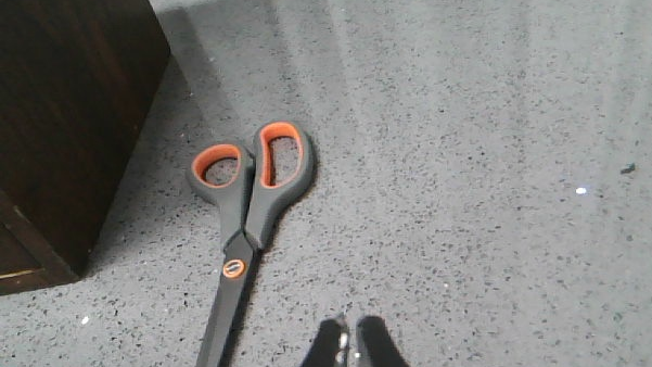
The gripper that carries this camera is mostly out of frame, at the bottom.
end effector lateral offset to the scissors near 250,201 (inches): 2 to the left
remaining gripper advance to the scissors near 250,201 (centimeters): 19
